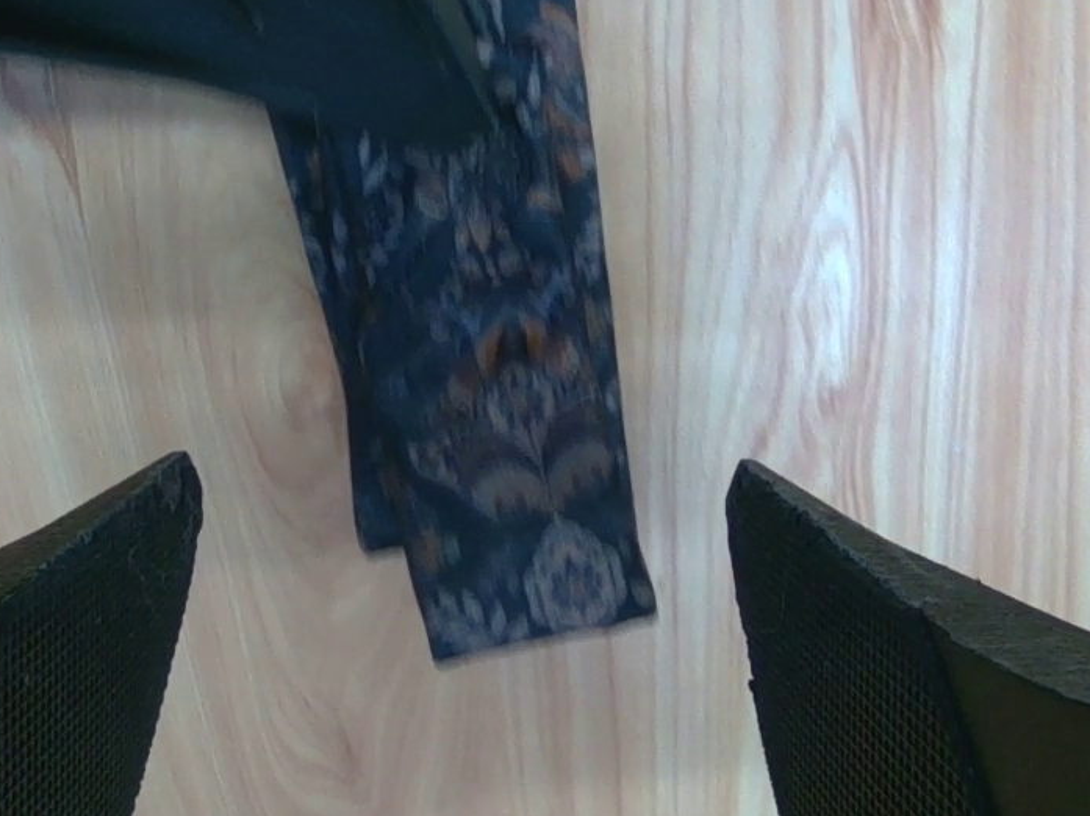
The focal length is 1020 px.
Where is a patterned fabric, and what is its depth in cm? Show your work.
Position in the image: (455, 246)
Edges: (304, 238), (596, 199)
Apparent size = √((596 - 304)² + (238 - 199)²) = 295 px
Actual size ≈ 4.8 cm
Depth = focal length · actual size / apparent size = 1020 · 4.8 / 295 = 16.6 cm
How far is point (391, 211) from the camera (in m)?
0.161
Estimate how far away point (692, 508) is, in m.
0.187
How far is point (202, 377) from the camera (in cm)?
18.1
